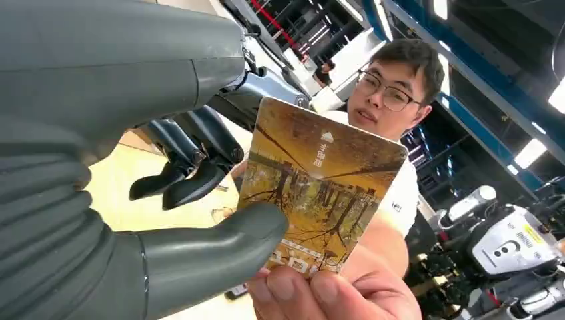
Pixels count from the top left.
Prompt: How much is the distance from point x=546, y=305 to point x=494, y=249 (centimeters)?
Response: about 34.3 cm

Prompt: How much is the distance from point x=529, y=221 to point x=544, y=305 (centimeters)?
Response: about 42.1 cm

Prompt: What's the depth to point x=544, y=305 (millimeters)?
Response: about 1413 mm

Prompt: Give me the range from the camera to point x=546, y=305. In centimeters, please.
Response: about 141.1 cm

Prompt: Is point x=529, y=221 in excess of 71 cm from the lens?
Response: yes

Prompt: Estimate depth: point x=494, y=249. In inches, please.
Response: about 57.5 in

